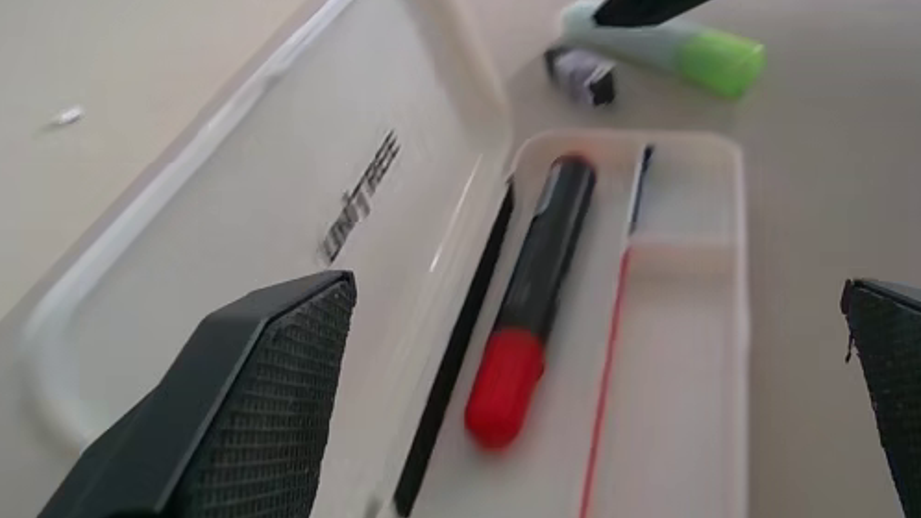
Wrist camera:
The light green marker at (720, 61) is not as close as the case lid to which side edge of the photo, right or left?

Left

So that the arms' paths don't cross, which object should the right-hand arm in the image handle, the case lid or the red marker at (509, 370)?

The red marker

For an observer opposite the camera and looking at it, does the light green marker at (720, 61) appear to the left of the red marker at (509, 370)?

Yes

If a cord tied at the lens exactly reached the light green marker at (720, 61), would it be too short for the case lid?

No

